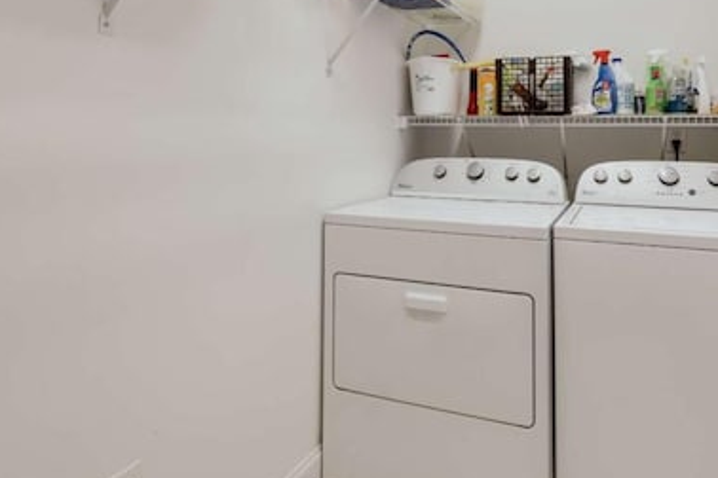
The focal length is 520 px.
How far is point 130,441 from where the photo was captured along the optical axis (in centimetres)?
121

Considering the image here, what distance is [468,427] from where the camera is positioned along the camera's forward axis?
158 centimetres

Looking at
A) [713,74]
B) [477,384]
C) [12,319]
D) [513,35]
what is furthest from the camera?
[513,35]

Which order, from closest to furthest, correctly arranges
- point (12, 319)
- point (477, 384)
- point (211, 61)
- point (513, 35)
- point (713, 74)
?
point (12, 319)
point (211, 61)
point (477, 384)
point (713, 74)
point (513, 35)

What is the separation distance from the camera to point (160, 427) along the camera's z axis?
1282mm

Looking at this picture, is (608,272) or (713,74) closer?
(608,272)

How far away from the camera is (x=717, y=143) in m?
1.99

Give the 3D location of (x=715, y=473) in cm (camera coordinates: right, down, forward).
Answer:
(92, 60, 129)

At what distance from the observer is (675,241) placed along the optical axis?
1.28 m

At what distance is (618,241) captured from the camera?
1.35 metres

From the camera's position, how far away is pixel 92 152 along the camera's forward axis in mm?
1063

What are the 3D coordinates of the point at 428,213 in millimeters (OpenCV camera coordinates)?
(241, -89, 1733)

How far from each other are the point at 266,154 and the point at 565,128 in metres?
1.46

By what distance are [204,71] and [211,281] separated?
1.68 ft

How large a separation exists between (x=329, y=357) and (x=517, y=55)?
1.62 metres

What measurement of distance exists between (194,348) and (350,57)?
3.71 ft

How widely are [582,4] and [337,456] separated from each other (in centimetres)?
211

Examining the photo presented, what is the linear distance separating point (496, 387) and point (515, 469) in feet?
0.78

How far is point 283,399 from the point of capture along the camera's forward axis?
5.49 ft

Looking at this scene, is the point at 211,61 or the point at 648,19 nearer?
the point at 211,61

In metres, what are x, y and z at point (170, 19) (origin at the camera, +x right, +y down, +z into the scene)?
(-0.41, -0.49, 1.19)

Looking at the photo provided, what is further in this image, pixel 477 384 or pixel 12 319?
pixel 477 384

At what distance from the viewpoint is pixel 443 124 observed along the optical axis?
2.29m
